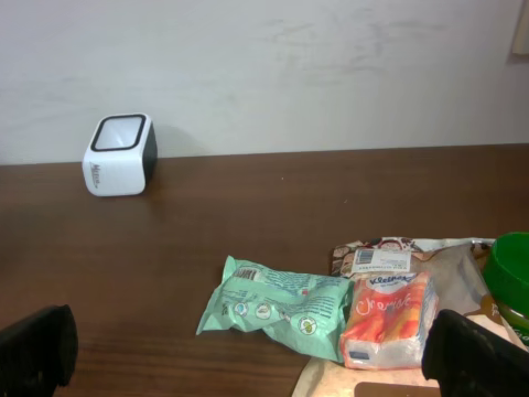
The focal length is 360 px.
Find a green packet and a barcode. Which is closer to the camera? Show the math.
Green packet: pixel (288, 303), depth ~ 27.3 cm
Barcode: pixel (244, 274), depth ~ 30.6 cm
Depths: 27.3 < 30.6
Closer: green packet
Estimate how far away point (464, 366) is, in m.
0.079
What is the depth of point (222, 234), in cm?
42.2
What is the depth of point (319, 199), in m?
0.473
